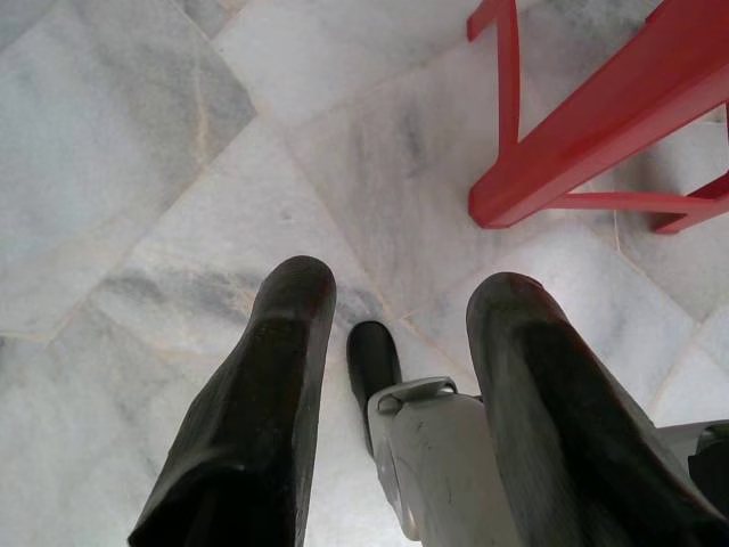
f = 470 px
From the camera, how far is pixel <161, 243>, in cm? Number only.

64.5

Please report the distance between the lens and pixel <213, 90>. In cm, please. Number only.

67.1

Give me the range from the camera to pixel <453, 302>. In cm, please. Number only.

66.5

